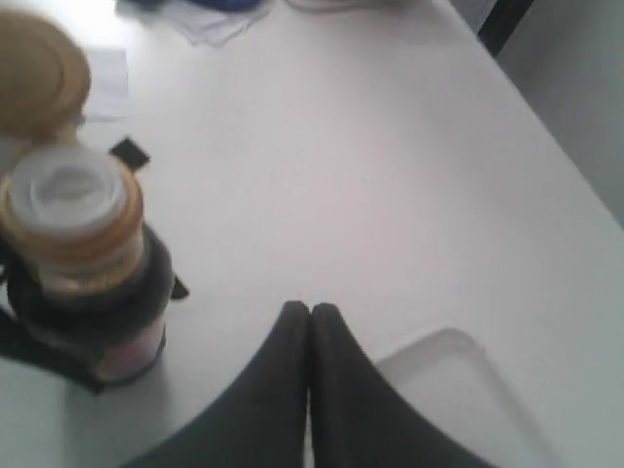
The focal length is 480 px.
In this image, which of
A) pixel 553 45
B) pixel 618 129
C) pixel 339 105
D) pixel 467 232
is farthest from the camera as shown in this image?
pixel 553 45

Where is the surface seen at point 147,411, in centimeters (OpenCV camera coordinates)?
(-11.1, 13.5, 33.1)

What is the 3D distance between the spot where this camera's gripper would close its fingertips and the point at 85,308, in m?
0.112

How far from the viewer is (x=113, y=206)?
161 mm

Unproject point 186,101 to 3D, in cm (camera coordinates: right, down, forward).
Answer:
(-12.9, -11.6, 50.0)

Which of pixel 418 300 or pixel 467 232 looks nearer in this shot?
pixel 418 300

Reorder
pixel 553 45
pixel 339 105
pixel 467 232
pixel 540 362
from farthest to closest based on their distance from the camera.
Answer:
pixel 553 45 > pixel 339 105 > pixel 467 232 > pixel 540 362

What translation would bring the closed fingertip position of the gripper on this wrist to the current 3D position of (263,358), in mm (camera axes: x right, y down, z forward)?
(-8, -5, -32)

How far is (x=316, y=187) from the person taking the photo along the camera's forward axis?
47.7 cm

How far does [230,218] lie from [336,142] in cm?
15.6

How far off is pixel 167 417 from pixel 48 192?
228 millimetres

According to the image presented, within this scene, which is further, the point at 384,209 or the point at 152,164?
the point at 384,209

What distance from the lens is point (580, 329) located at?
46.0 centimetres

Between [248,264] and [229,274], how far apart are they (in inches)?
0.72

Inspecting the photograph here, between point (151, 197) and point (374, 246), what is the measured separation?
20.8cm

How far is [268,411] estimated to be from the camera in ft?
0.234

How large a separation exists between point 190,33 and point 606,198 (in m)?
0.953

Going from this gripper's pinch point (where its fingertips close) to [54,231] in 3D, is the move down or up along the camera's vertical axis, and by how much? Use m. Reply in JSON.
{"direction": "up", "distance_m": 0.026}

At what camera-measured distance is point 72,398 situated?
32.4cm

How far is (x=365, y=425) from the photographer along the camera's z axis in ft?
0.225

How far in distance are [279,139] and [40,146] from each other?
34.6 centimetres

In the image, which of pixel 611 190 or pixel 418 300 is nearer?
pixel 418 300

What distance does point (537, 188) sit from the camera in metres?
0.559

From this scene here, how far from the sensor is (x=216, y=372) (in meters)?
0.356

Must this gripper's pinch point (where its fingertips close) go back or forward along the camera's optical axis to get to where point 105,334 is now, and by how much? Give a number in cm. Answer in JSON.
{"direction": "forward", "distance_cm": 8.0}

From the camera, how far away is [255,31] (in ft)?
1.956

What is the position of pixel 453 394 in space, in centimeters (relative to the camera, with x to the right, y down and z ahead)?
(11.4, 14.4, 38.7)
